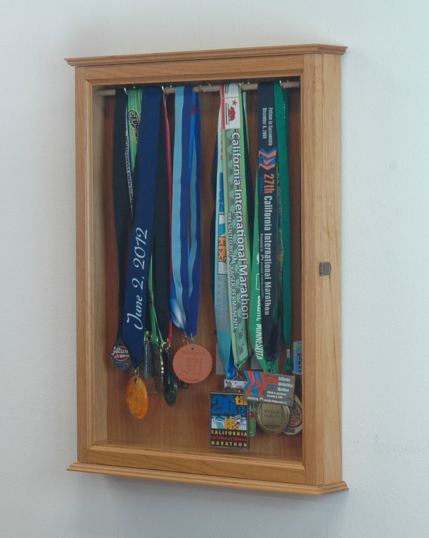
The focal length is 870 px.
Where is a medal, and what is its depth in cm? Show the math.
Pixel: (187, 234)
Endpoints: (185, 86), (187, 383)
Size in the image = sqrt((187 - 185)**2 + (383 - 86)**2) = 297 px
Real size ~ 43.3 cm
Depth = focal length * real size / size in the image = 870 * 43.3 / 297 = 126.8 cm
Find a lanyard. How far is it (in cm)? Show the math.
Pixel: (236, 219)
Endpoints: (231, 85), (240, 367)
Size in the image = sqrt((240 - 231)**2 + (367 - 85)**2) = 282 px
Real size ~ 40.4 cm
Depth = focal length * real size / size in the image = 870 * 40.4 / 282 = 124.6 cm
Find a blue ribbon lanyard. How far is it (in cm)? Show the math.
Pixel: (141, 225)
Endpoints: (135, 367), (150, 87)
Size in the image = sqrt((150 - 135)**2 + (367 - 87)**2) = 280 px
Real size ~ 41.0 cm
Depth = focal length * real size / size in the image = 870 * 41.0 / 280 = 127.4 cm
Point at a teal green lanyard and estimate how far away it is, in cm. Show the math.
Pixel: (284, 211)
Endpoints: (280, 86), (289, 370)
Size in the image = sqrt((289 - 280)**2 + (370 - 86)**2) = 284 px
Real size ~ 40.3 cm
Depth = focal length * real size / size in the image = 870 * 40.3 / 284 = 123.5 cm
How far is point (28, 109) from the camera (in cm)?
134.4
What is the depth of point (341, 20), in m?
1.225
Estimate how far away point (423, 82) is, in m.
1.201
